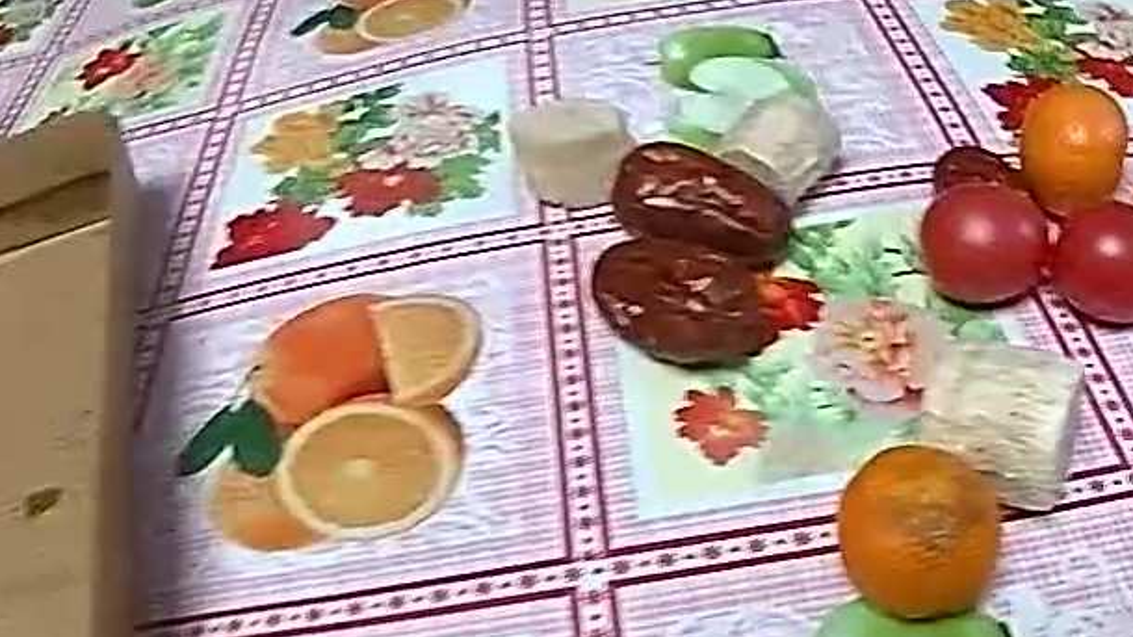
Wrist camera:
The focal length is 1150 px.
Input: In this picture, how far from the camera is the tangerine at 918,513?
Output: About 20.5 cm.
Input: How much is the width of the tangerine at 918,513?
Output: About 3.0 cm.
